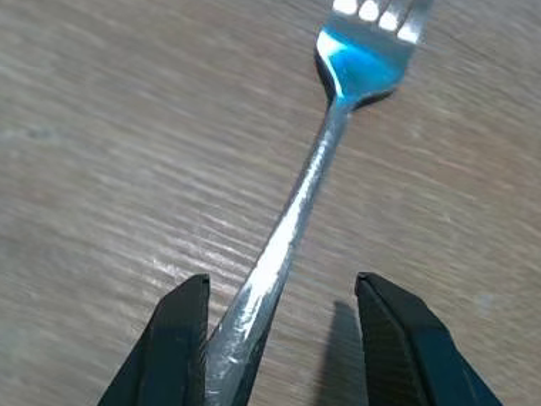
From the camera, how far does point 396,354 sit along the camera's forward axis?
8.6 cm

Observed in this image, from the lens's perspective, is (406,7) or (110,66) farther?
(406,7)

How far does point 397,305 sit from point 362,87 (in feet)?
0.189

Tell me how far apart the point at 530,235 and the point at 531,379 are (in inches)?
1.22

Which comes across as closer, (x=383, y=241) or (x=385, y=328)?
(x=385, y=328)

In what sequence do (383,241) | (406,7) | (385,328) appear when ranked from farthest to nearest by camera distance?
(406,7) → (383,241) → (385,328)

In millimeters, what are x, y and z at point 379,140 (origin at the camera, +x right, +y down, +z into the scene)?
(24, -14, 129)

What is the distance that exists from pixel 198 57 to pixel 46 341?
6.8cm

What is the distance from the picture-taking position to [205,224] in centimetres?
11.1

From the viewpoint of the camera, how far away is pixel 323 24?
13.9 cm

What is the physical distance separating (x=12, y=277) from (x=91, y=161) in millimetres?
27

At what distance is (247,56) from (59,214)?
5.5cm

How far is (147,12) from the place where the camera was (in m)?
0.128

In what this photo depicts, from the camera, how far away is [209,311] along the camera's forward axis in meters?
0.105

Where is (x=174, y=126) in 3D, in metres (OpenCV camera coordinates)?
(-0.020, -0.016, 0.118)

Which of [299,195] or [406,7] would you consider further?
[406,7]

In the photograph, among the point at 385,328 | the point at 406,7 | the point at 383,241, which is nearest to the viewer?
the point at 385,328

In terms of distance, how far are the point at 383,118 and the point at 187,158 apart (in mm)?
46

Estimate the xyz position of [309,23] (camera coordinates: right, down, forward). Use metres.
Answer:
(0.009, -0.042, 0.138)

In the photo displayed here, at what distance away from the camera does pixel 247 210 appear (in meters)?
0.114

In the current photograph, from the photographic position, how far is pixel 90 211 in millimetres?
106

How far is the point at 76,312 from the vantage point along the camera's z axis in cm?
9.8

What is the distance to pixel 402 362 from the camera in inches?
3.28
